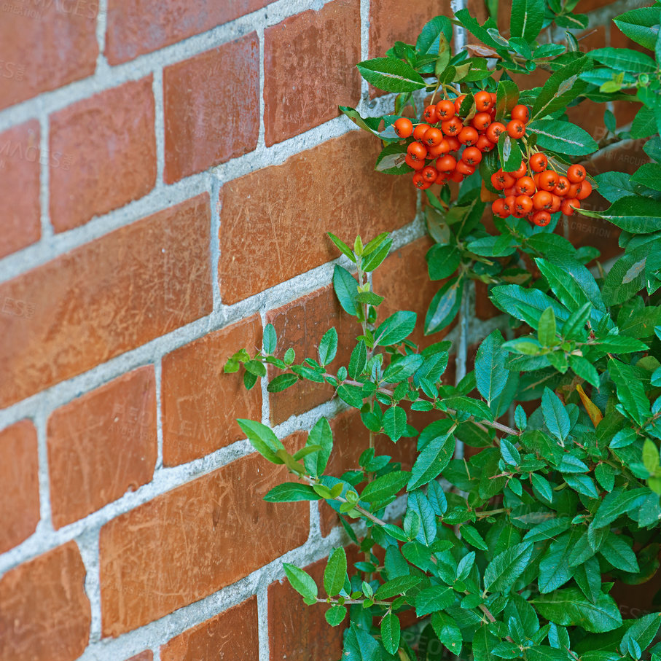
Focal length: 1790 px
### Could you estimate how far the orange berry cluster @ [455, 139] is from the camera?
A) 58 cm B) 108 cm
B

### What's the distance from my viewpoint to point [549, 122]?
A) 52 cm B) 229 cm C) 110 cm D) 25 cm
C

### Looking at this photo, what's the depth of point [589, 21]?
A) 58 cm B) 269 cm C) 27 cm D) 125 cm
D

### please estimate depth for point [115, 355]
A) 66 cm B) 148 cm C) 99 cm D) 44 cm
C

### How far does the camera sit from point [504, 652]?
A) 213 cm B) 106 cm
B

